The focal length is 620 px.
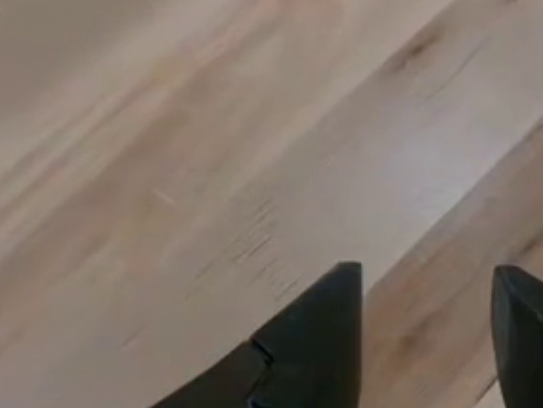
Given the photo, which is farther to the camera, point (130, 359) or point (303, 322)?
point (130, 359)

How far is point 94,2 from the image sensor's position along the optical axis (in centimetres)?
17.6

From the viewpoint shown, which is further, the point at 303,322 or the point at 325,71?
the point at 325,71

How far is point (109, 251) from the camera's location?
16.9cm

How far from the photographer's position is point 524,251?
171 millimetres

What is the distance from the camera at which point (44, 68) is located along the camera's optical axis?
0.174 metres

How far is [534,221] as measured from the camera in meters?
0.172

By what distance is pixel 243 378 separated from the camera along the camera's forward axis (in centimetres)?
6.8

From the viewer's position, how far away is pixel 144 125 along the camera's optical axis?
0.567 ft

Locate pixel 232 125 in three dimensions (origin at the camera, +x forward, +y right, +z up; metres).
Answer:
(0.173, -0.010, 0.021)

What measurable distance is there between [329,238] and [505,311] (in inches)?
3.26

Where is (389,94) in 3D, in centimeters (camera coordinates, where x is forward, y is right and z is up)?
(17.5, 3.4, 3.1)

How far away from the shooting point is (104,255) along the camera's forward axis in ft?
0.555

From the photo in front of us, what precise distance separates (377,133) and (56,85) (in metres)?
0.087

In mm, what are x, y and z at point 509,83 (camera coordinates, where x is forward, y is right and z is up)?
(176, 71, 36)

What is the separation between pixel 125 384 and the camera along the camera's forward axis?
0.166 meters

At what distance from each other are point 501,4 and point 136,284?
13.2cm

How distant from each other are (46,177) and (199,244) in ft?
0.139

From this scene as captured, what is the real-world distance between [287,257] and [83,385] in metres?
0.060

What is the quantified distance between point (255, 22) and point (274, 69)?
1.5 centimetres
